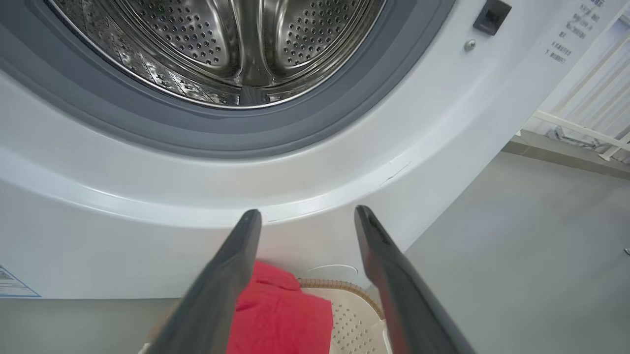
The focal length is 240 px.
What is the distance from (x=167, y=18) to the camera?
1.213ft

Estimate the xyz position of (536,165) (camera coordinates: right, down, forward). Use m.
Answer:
(1.131, -0.029, 1.186)

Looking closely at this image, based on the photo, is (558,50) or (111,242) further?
(111,242)

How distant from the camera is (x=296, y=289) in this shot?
10.50 inches

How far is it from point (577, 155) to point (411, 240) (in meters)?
1.655

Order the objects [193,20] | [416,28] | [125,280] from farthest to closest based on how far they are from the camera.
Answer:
[193,20], [125,280], [416,28]

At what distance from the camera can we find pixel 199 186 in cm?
21.9

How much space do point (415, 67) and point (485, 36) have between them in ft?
0.174

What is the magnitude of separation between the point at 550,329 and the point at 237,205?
72.9 centimetres

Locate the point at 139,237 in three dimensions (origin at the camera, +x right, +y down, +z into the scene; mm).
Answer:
(-167, 63, 225)

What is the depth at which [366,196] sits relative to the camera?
9.58 inches

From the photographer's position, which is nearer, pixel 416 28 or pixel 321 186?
pixel 416 28

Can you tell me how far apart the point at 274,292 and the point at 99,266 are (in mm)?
189

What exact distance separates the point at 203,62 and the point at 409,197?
1.311 feet

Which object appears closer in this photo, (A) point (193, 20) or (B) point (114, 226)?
(B) point (114, 226)

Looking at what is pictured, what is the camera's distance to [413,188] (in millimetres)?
248

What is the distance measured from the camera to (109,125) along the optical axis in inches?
6.49

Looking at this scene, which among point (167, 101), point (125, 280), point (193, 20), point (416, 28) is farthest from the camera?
point (193, 20)

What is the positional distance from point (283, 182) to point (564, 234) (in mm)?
1113

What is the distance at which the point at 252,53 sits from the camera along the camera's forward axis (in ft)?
1.364

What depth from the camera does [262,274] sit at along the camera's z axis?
259 millimetres

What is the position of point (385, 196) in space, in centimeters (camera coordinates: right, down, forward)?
(7.3, 2.6, 24.8)

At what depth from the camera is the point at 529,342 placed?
463 mm
